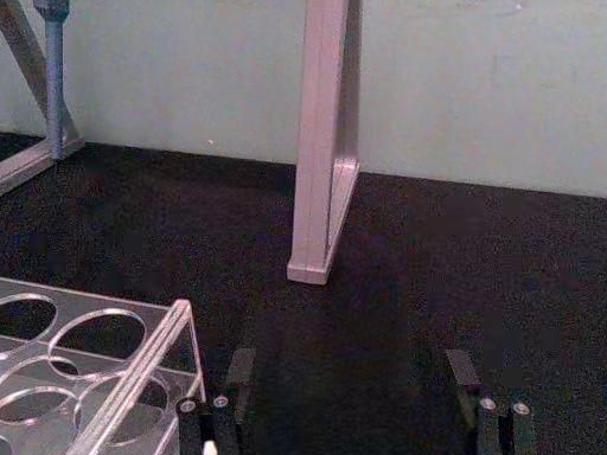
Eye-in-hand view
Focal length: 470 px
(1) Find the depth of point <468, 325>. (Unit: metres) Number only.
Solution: 0.269
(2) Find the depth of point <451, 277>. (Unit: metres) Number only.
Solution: 0.305
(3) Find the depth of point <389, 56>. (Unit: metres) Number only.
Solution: 0.385
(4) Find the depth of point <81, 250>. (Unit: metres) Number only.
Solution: 0.327
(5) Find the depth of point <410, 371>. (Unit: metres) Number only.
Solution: 0.241
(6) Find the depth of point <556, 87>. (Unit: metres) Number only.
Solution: 0.368
